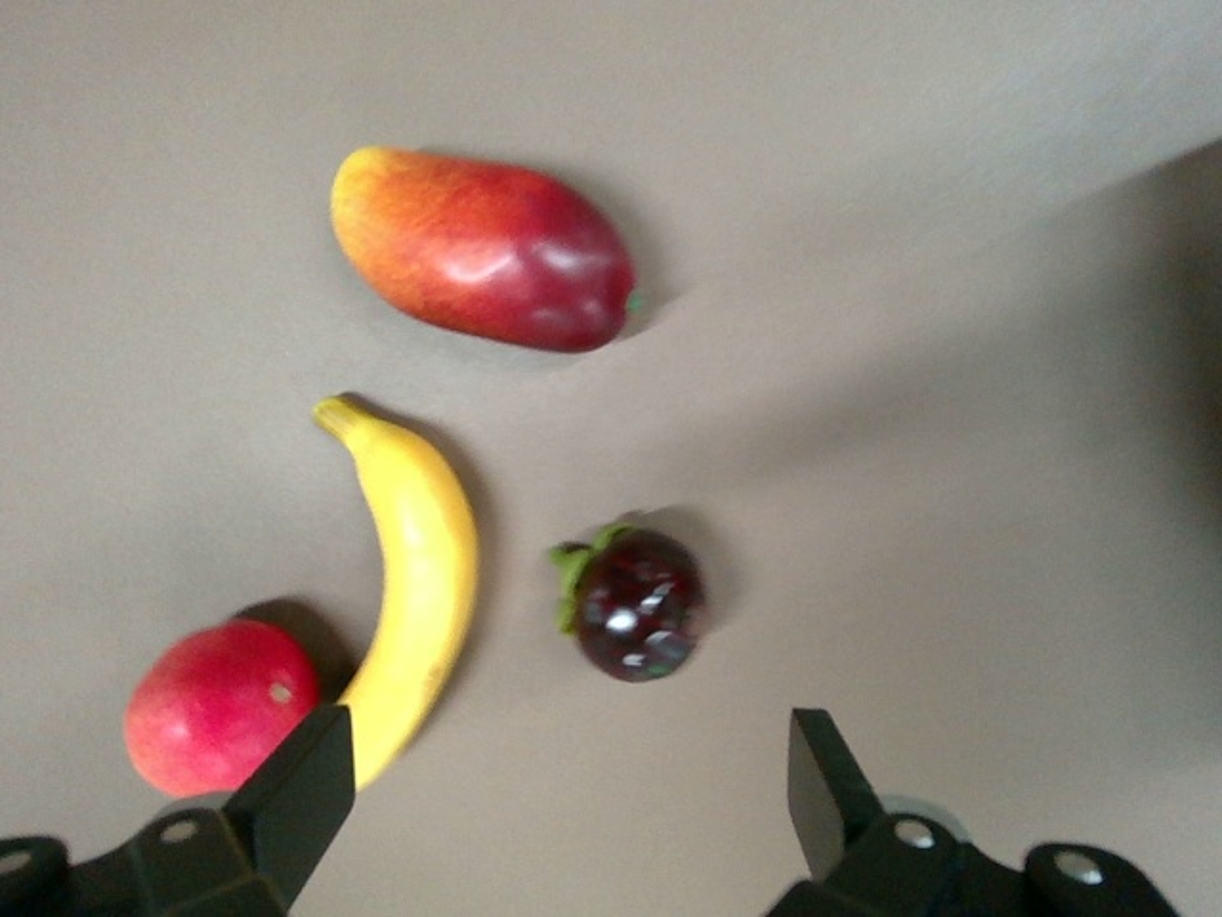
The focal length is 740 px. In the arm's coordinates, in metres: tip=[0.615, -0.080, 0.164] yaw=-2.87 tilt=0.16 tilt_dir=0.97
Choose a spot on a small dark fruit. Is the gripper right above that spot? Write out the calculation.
Small dark fruit: at (631, 587)
Spot straight below the gripper: (632, 562)
Offset right in the image ≈ 0.000 m
Offset up in the image ≈ -0.008 m
Image right, in the arm's axes = (cos(yaw), sin(yaw)) = (cos(-2.87), sin(-2.87)) = (-0.963, -0.268)
Image up, in the arm's axes = (-sin(yaw), cos(yaw)) = (0.268, -0.963)
Move = offset right * image right + offset up * image up = 0.000 * (-0.963, -0.268) + (-0.008) * (0.268, -0.963) = (-0.002, 0.008) m
New position = tip + move = (0.615, -0.080) + (-0.002, 0.008) = (0.613, -0.072) m
Length of the move = sqrt((-0.002)^2 + 0.008^2) = 0.008 m
Lined up (within 0.02 m)? 0.008 < 0.02, so yes
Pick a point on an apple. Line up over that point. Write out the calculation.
Apple: at (231, 688)
Spot straight below the gripper: (632, 562)
Offset right in the image ≈ -0.171 m
Offset up in the image ≈ -0.056 m
Image right, in the arm's axes = (cos(yaw), sin(yaw)) = (cos(-2.87), sin(-2.87)) = (-0.963, -0.268)
Image up, in the arm's axes = (-sin(yaw), cos(yaw)) = (0.268, -0.963)
Move = offset right * image right + offset up * image up = -0.171 * (-0.963, -0.268) + (-0.056) * (0.268, -0.963) = (0.150, 0.100) m
New position = tip + move = (0.615, -0.080) + (0.150, 0.100) = (0.765, 0.020) m
Length of the move = sqrt(0.150^2 + 0.100^2) = 0.180 m
Already lined up (within 0.02 m)? 0.180 >= 0.02, so no
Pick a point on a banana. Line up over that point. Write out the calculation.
Banana: at (413, 491)
Spot straight below the gripper: (632, 562)
Offset right in the image ≈ -0.093 m
Offset up in the image ≈ 0.025 m
Image right, in the arm's axes = (cos(yaw), sin(yaw)) = (cos(-2.87), sin(-2.87)) = (-0.963, -0.268)
Image up, in the arm's axes = (-sin(yaw), cos(yaw)) = (0.268, -0.963)
Move = offset right * image right + offset up * image up = -0.093 * (-0.963, -0.268) + 0.025 * (0.268, -0.963) = (0.096, 0.001) m
New position = tip + move = (0.615, -0.080) + (0.096, 0.001) = (0.711, -0.079) m
Length of the move = sqrt(0.096^2 + 0.001^2) = 0.096 m
Already lined up (within 0.02 m)? 0.096 >= 0.02, so no
